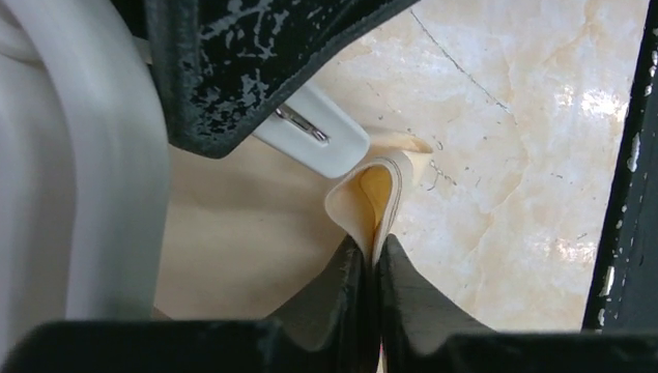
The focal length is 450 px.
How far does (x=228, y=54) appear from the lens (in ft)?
0.209

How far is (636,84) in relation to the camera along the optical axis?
201 mm

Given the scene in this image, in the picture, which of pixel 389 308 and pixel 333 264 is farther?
pixel 333 264

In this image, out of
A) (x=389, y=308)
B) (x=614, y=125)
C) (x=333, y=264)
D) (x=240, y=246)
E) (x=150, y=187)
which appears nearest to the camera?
(x=150, y=187)

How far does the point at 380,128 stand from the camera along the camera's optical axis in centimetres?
18.0

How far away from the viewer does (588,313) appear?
0.205 meters

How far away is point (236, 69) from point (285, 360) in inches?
1.68

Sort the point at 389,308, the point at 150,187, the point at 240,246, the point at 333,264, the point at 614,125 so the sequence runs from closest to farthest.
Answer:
the point at 150,187, the point at 389,308, the point at 333,264, the point at 240,246, the point at 614,125

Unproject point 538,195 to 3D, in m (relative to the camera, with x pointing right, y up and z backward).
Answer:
(0.095, -0.004, -0.196)

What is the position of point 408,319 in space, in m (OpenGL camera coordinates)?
(0.014, -0.024, -0.079)

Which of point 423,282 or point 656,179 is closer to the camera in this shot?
point 423,282

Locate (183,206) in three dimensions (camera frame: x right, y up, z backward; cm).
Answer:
(-5.2, -0.7, -16.9)

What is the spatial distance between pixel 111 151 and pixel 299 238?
122 mm

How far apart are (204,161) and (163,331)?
138 millimetres

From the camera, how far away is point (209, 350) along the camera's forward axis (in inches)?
1.39

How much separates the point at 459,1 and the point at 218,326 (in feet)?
0.595

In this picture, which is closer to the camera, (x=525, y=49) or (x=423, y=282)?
(x=423, y=282)

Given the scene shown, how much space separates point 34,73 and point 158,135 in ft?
0.064

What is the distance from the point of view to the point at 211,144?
0.079 meters

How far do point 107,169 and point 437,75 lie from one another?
5.92 inches

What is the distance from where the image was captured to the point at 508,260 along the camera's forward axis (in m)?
0.195

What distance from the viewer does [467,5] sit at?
0.183m

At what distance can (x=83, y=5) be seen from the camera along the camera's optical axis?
6.1 cm
